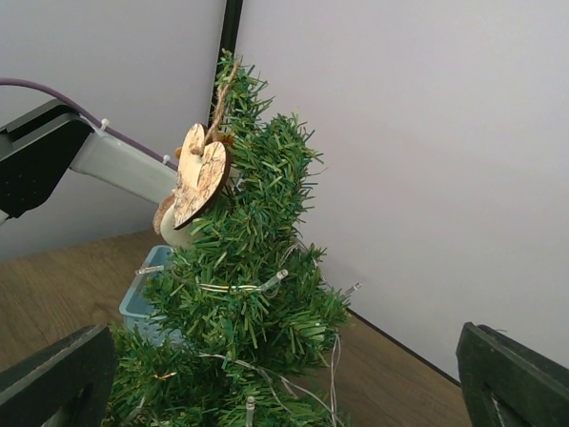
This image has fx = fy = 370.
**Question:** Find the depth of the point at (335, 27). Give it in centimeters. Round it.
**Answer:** It's 76 centimeters away.

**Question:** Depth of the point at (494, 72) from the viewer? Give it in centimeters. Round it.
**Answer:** About 60 centimeters from the camera.

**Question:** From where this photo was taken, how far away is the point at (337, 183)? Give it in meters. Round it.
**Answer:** Approximately 0.83 meters.

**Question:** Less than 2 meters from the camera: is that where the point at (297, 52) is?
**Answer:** yes

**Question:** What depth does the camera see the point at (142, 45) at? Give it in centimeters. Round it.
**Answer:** Estimated at 80 centimeters.

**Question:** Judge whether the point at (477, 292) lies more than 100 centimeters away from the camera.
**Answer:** no

